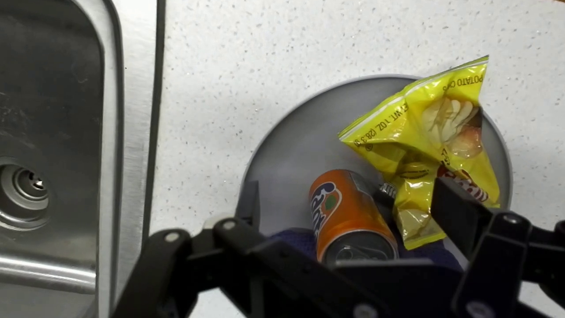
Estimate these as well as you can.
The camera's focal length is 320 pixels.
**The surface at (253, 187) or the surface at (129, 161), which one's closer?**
surface at (253, 187)

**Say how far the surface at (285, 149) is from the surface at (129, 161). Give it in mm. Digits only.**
146

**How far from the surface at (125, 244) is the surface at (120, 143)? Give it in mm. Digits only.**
110

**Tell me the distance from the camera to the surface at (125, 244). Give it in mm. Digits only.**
334

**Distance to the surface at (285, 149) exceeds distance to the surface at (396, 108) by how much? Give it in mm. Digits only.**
50

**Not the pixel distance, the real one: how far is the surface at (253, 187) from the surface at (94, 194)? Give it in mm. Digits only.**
401

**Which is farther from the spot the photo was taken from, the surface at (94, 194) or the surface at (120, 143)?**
surface at (94, 194)

